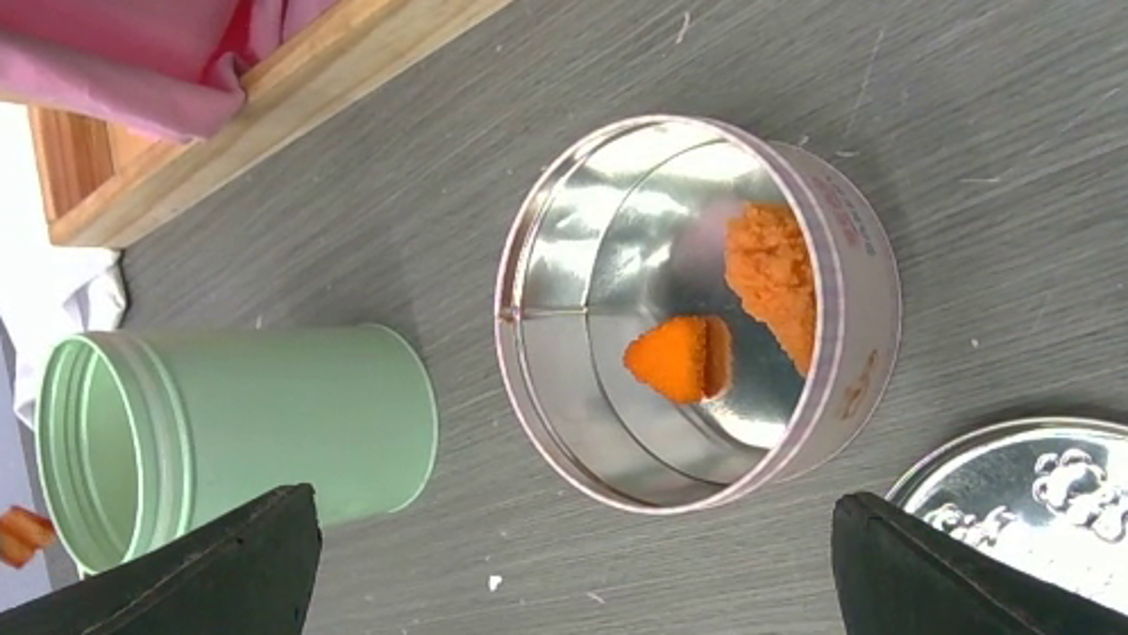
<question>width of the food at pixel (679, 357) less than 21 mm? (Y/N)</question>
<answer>N</answer>
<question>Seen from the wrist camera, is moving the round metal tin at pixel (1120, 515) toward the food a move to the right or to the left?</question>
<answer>left</answer>
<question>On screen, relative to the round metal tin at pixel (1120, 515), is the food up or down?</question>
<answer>up</answer>
